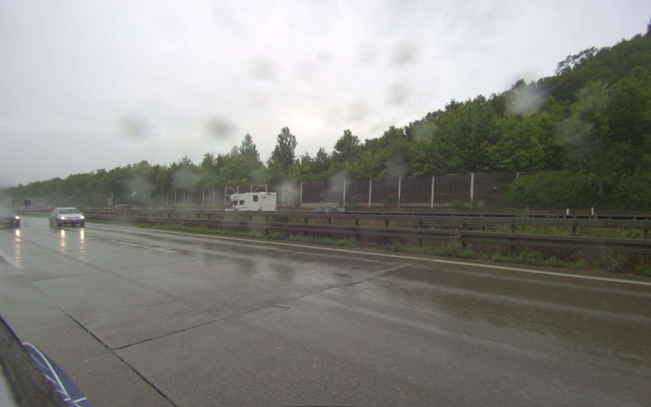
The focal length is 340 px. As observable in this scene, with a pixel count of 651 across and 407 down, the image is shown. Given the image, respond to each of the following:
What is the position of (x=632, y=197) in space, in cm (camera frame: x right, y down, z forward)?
(2370, -36, 2571)

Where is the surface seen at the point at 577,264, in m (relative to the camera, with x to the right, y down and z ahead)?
(5.87, 1.37, 7.73)

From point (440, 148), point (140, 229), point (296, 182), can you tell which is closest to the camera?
point (140, 229)

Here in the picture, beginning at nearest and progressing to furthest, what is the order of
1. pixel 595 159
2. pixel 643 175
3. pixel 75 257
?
1. pixel 75 257
2. pixel 643 175
3. pixel 595 159

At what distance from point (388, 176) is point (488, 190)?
36.0 ft

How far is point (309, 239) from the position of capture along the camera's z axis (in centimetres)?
1343

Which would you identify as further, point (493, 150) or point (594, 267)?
point (493, 150)

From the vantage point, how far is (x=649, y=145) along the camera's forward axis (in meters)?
26.8

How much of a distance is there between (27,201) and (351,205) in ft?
218

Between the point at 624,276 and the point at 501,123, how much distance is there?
29.2 m

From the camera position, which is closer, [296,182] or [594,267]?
[594,267]

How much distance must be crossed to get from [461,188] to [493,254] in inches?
1073

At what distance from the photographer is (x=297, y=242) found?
13.7m

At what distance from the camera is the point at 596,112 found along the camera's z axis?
95.2 ft

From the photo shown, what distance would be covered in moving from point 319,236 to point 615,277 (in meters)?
9.62

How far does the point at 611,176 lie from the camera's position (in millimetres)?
25912

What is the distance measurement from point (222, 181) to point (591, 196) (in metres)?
56.8

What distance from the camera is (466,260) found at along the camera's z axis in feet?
30.5

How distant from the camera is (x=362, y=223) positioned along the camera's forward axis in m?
13.4

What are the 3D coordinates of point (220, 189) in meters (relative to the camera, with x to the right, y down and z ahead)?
(-18.97, -2.43, 64.01)

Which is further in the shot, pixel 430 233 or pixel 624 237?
pixel 430 233

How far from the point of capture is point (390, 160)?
1581 inches

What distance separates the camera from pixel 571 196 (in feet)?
92.1
